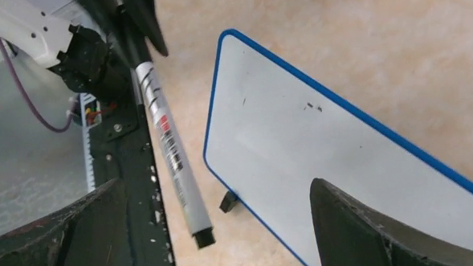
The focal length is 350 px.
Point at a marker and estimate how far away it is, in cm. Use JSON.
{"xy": [198, 222], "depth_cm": 15.9}
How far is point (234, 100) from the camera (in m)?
0.393
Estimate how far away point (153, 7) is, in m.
0.208
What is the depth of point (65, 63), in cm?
51.2
